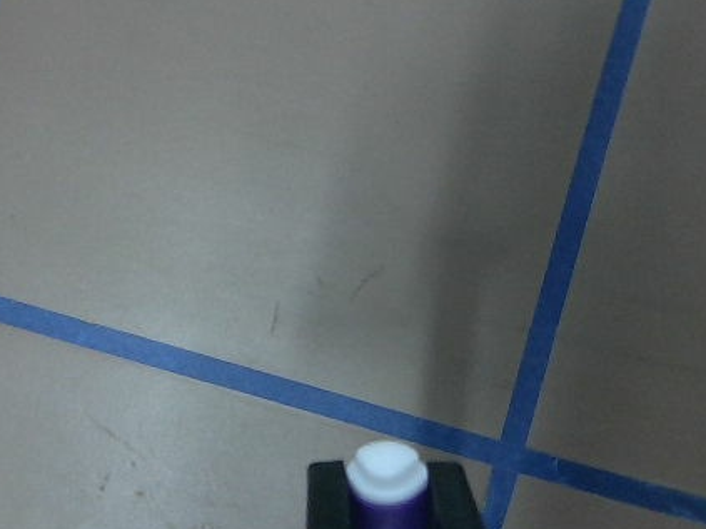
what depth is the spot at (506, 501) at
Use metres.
about 0.303 metres
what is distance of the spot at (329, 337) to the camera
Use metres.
about 0.299 metres
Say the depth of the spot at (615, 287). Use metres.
about 0.298 metres
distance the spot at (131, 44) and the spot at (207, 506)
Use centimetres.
about 18.1 centimetres
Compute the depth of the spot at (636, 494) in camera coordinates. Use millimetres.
about 303 millimetres
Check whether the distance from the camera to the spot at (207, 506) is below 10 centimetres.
no
